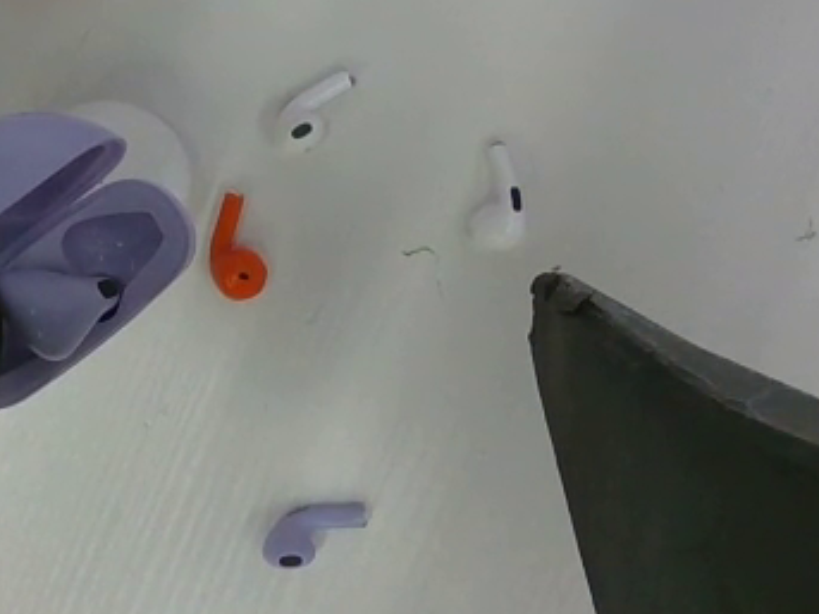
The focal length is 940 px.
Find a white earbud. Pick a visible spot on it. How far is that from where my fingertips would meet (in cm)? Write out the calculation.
Where the fingertips would meet: pixel (265, 292), depth ≈ 14.9 cm
White earbud: pixel (497, 225), depth ≈ 27.8 cm
Forward = object depth − fingertip depth = 27.8 − 14.9 = 12.9 cm
Right of the fingertips ≈ 6.8 cm
Down from the fingertips ≈ -0.5 cm
Straight-line distance = √(forward² + right² + down²) = √(12.9² + 6.8² + (-0.5)²) = 14.6 cm
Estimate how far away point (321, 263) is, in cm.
28.5
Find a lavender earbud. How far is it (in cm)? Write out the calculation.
Pixel: (290, 548)
Edges: (266, 559), (351, 502)
Apparent span = √((351 − 266)² + (559 − 502)²) = 102 px
Real span ≈ 3.0 cm
Depth = focal length × real span ÷ apparent span = 940 × 3.0 ÷ 102 = 27.6 cm
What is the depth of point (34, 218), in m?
0.15
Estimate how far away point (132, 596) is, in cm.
27.4
